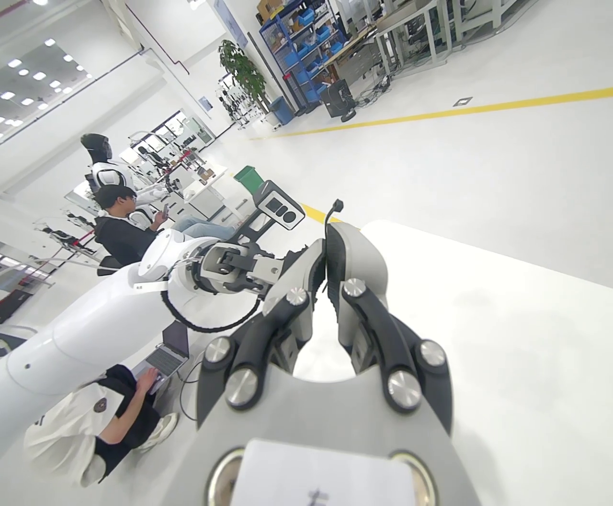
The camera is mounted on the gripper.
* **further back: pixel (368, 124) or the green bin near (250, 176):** pixel (368, 124)
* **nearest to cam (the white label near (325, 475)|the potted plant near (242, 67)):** white label
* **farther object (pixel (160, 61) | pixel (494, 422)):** pixel (160, 61)
